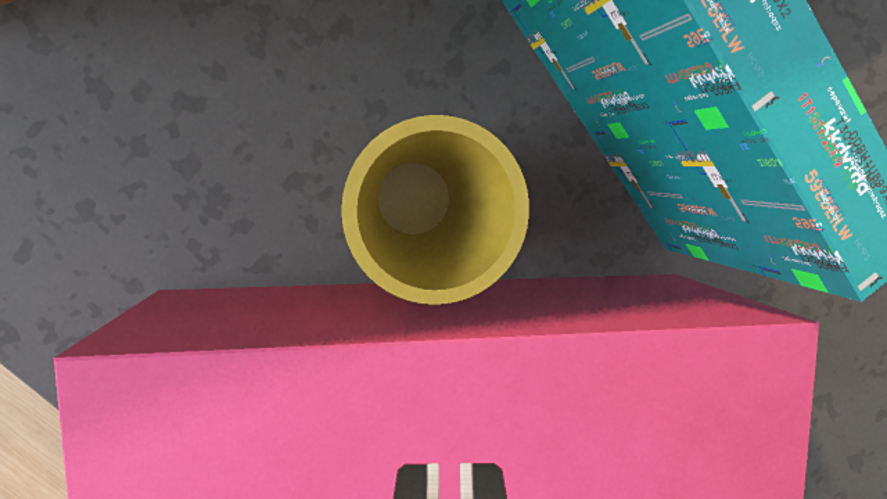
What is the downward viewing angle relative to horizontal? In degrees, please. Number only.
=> 78
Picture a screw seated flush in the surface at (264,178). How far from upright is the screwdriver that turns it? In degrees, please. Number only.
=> 0
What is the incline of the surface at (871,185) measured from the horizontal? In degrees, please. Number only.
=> 0
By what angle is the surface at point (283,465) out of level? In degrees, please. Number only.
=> 0
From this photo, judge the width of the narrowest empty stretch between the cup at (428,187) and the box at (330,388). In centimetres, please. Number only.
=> 0.8
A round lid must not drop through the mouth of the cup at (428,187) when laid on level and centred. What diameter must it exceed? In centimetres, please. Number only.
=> 4.7
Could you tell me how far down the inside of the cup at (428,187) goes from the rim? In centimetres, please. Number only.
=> 6.9
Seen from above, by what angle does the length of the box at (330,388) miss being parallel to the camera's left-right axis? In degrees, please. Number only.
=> 0
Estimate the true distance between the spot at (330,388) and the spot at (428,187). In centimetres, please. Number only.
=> 10.3
